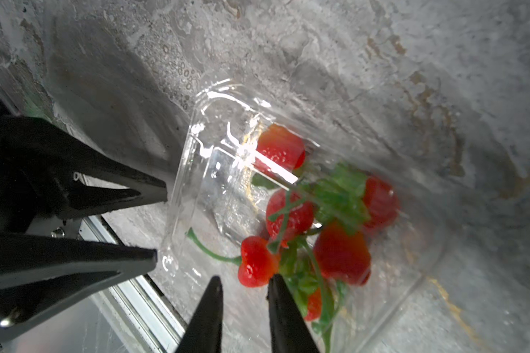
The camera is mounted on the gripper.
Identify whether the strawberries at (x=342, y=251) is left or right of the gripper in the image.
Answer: right
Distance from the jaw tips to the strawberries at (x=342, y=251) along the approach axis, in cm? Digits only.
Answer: 1.4
